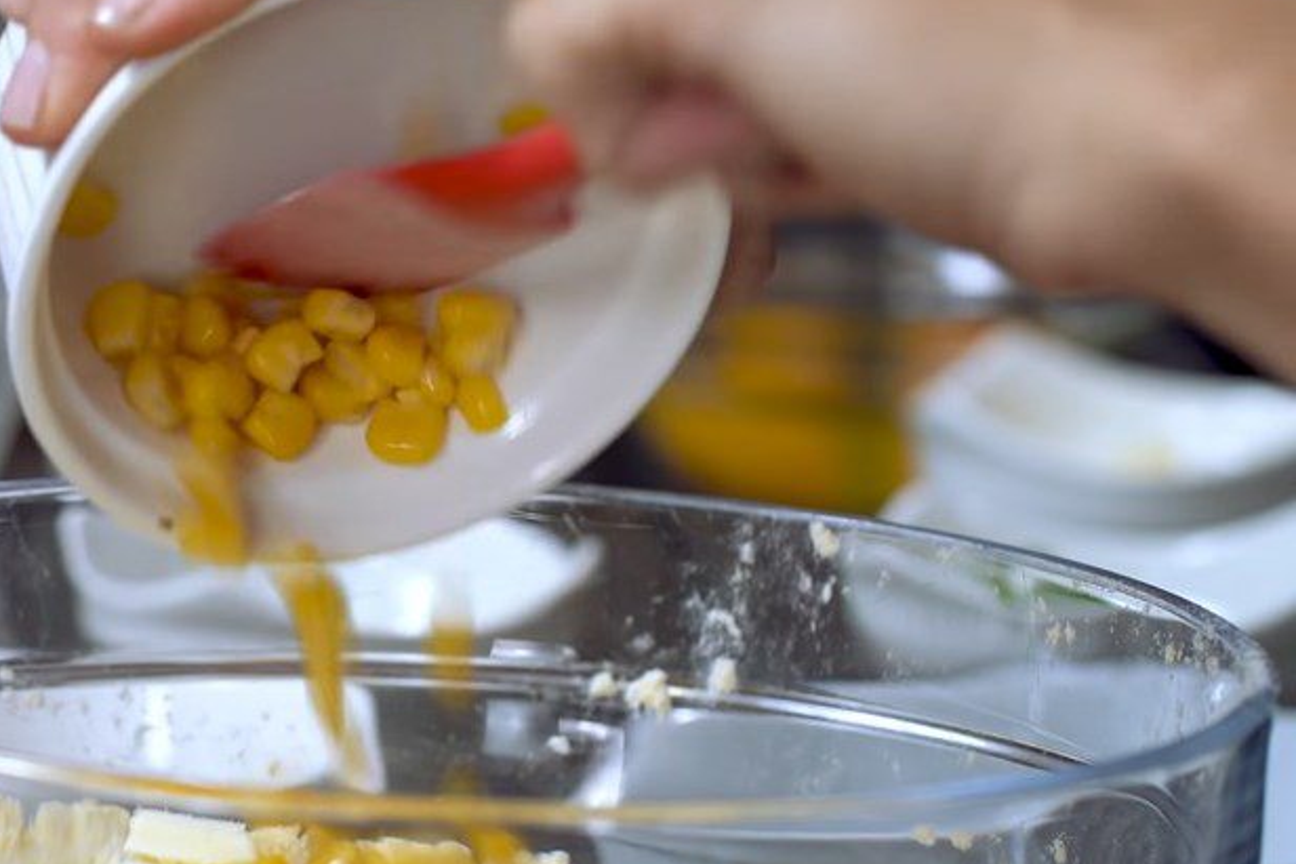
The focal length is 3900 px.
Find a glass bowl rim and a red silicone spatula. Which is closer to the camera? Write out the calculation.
Glass bowl rim: pixel (451, 808), depth ≈ 44.6 cm
Red silicone spatula: pixel (411, 219), depth ≈ 55.2 cm
Compare the depths: 44.6 < 55.2
Closer: glass bowl rim
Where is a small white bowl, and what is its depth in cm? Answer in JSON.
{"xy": [293, 135], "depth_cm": 54.7}
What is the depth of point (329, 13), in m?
0.529
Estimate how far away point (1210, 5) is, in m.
0.432
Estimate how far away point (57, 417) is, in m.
0.542
